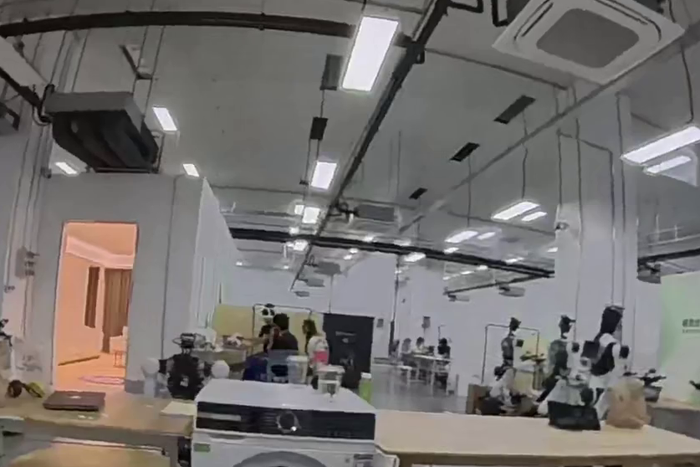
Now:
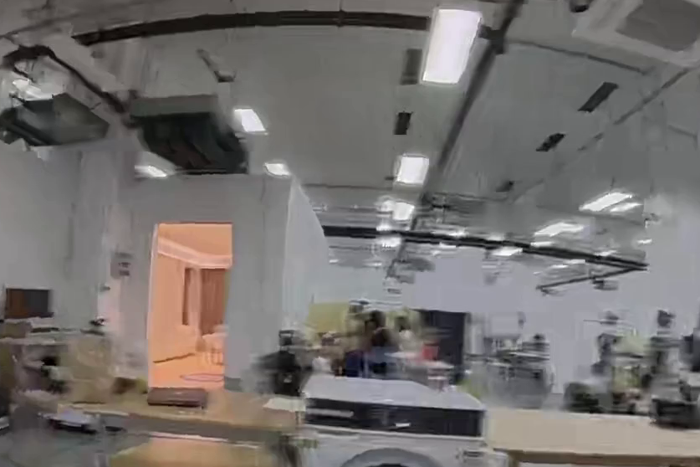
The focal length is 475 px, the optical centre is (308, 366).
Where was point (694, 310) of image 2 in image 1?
[596, 315]
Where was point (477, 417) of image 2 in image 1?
[369, 420]
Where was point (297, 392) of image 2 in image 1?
[192, 395]
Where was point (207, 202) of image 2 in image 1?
[116, 202]
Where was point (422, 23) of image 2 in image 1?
[344, 29]
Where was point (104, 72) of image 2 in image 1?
[22, 64]
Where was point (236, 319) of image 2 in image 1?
[138, 321]
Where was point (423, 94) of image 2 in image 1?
[341, 100]
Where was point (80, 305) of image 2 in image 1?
out of view
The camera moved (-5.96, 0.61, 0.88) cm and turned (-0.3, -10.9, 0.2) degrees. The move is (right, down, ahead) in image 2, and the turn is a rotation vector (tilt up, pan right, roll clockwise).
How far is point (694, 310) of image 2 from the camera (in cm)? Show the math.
Same point in image 1: (596, 315)
Lens distortion: too large to triangulate
Estimated depth ≈ 487.5 cm
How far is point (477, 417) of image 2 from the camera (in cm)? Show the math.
Same point in image 1: (369, 420)
Lens distortion: too large to triangulate
Estimated depth ≈ 142.5 cm
